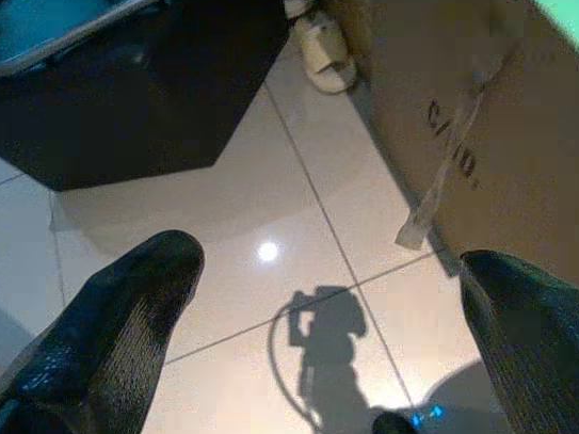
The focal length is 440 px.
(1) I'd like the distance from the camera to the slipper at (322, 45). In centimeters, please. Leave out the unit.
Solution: 87
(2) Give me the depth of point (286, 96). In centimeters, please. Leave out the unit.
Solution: 91
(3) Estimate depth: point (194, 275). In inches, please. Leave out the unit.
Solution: 4
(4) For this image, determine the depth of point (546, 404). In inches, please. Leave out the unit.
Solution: 3
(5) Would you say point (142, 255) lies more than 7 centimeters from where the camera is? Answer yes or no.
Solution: Yes.
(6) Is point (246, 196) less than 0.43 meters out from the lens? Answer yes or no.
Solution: No.
